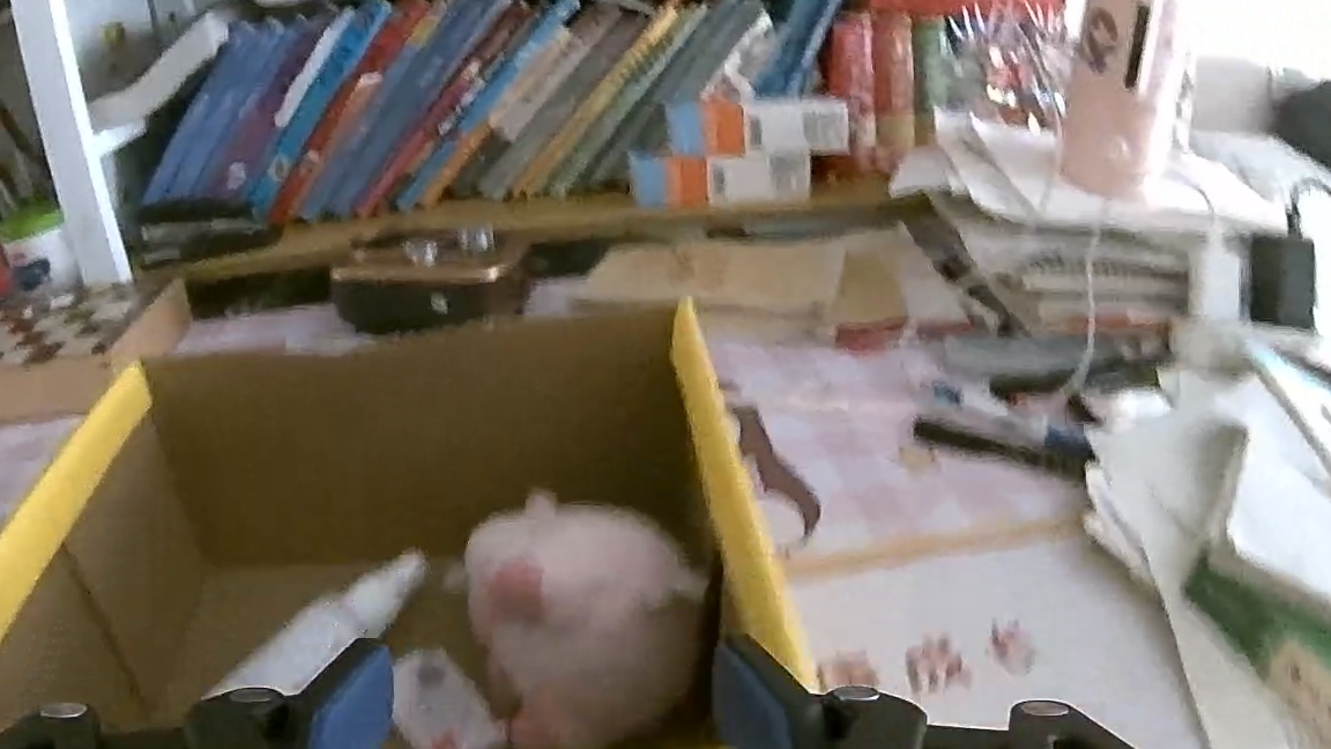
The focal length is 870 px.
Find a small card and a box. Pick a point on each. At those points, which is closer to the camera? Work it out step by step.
Small card: pixel (444, 719), depth: about 30.1 cm
Box: pixel (10, 563), depth: about 24.3 cm
Compare the depths: 24.3 < 30.1
Closer: box
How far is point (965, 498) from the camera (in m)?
0.40
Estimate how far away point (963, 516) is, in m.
0.39
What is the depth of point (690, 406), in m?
0.30
